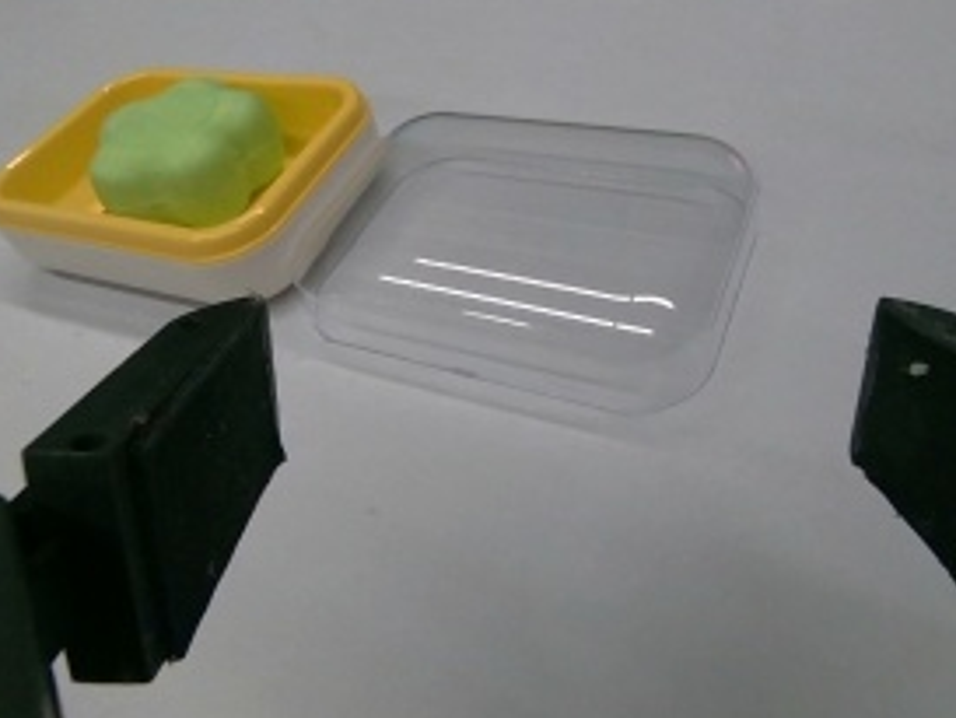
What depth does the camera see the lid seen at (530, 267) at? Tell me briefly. In this image, the depth of the lid seen at (530, 267) is roughly 245 mm.
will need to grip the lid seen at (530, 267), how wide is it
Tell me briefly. Width-wise, the lid seen at (530, 267) comes in at 135 mm.
